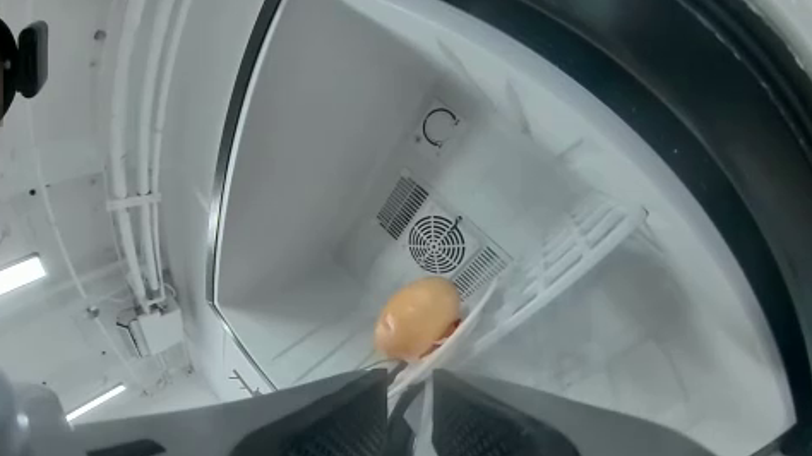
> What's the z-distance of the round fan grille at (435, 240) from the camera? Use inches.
13.7 inches
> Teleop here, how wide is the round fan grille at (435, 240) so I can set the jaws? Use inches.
3.2 inches
